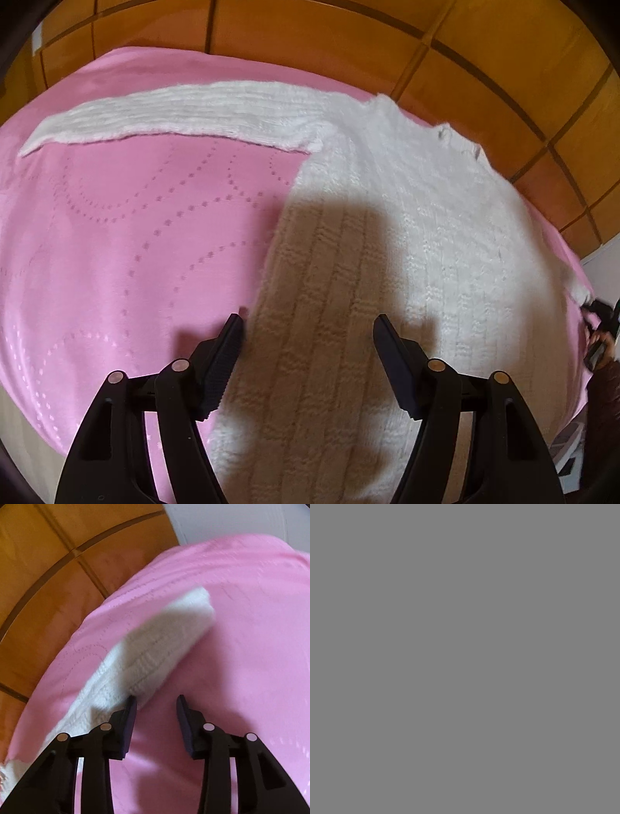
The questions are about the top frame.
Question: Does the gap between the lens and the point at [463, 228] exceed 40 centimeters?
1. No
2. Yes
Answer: 1

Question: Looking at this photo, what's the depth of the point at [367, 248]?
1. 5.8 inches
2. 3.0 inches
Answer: 1

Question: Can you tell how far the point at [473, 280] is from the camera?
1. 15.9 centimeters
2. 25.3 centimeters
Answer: 1

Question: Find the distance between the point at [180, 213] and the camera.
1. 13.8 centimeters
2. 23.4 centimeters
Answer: 1

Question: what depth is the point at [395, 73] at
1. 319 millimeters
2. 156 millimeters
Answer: 1

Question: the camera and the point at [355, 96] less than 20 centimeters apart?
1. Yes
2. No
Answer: 2

